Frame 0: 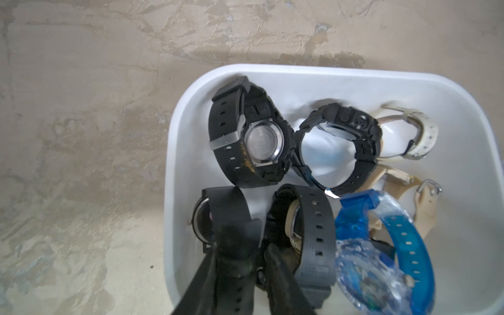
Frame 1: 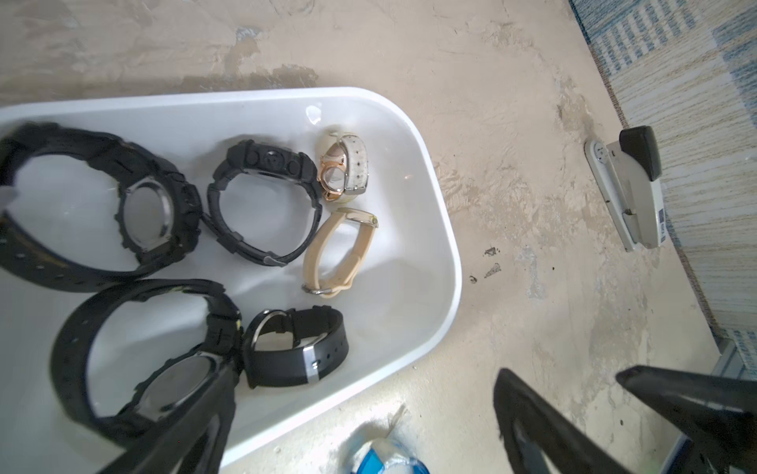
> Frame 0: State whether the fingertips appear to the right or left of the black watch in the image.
left
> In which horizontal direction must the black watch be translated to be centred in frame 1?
right
